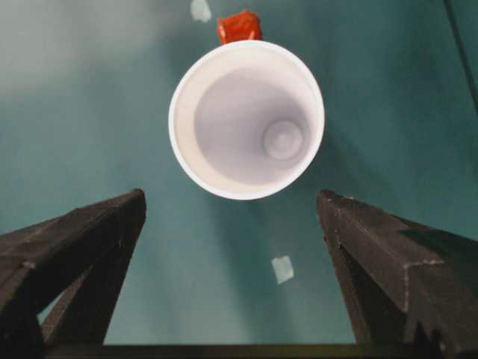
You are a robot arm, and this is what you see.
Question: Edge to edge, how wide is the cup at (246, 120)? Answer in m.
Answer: about 0.08m

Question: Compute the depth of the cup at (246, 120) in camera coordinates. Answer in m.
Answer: about 0.29m

